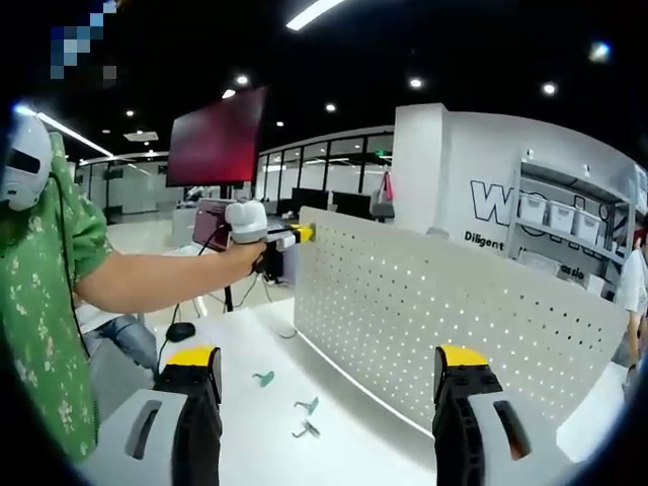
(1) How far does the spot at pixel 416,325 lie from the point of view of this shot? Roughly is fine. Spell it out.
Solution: Three hundred twelve millimetres.
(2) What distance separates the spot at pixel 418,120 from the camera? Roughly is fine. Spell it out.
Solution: Two thousand one hundred ninety-eight millimetres.
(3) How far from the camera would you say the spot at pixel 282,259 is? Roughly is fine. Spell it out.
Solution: Two thousand seven hundred thirty-nine millimetres.
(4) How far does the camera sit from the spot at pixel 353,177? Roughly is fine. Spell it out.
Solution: Four thousand ninety-nine millimetres.
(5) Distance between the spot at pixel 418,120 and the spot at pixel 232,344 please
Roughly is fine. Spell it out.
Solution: Two thousand nine hundred thirty-nine millimetres.
